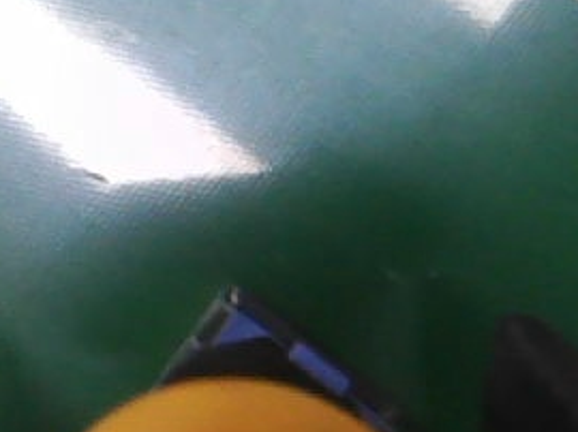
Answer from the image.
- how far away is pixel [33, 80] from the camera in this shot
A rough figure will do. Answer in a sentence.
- That's 16 cm.
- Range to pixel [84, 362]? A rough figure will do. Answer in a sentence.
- It's roughly 16 cm from the lens.
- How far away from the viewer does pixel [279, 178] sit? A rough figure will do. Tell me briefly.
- Roughly 16 cm from the viewpoint.
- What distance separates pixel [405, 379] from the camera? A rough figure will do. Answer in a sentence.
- It's roughly 16 cm from the lens.
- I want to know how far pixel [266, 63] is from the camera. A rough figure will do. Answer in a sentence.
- The depth is 16 cm.
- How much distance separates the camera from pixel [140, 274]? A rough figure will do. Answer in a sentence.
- It's roughly 16 cm from the lens.
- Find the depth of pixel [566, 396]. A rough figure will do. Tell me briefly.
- Roughly 10 cm from the viewpoint.
